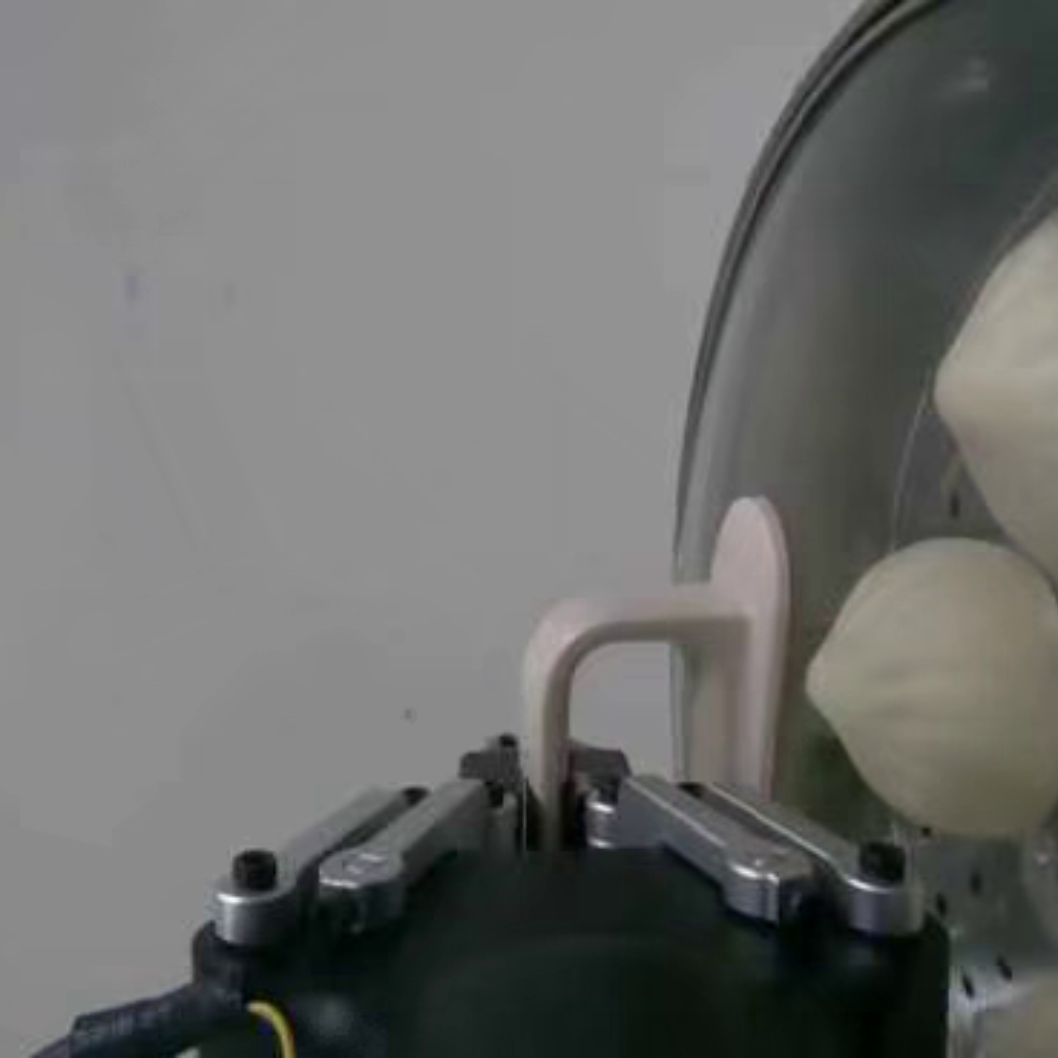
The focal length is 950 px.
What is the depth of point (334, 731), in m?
0.512
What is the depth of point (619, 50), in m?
0.476
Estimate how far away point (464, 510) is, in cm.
50.1
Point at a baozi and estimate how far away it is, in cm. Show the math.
Location: (944, 682)
Opposite edges: (877, 564), (1046, 814)
Apparent size = sqrt((1046 - 877)^2 + (814 - 564)^2) = 302 px
Real size: about 7.1 cm
Depth = focal length * real size / apparent size = 950 * 7.1 / 302 = 22.3 cm
